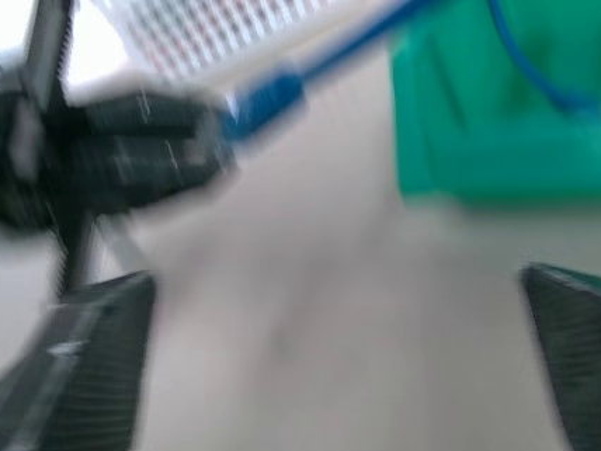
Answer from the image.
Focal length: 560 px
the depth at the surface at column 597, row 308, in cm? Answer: approximately 7.7cm
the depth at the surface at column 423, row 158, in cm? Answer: approximately 22.5cm
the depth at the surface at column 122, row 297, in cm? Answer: approximately 8.3cm
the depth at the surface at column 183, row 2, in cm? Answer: approximately 51.7cm
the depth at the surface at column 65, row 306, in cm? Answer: approximately 7.5cm
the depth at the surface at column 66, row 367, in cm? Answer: approximately 6.5cm
